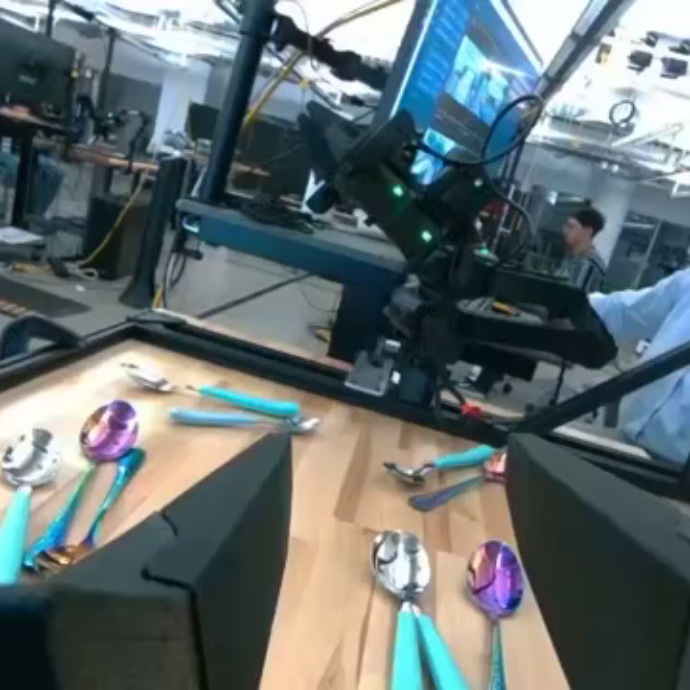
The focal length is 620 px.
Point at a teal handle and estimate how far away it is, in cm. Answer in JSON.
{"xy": [0, 564], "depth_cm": 34.1}
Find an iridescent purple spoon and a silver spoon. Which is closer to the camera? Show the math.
Iridescent purple spoon: at (112, 428), depth ~ 50.8 cm
Silver spoon: at (397, 556), depth ~ 44.4 cm
Depths: 44.4 < 50.8
Closer to the camera: silver spoon
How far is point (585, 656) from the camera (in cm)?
8.0
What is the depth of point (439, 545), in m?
0.501
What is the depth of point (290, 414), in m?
0.675
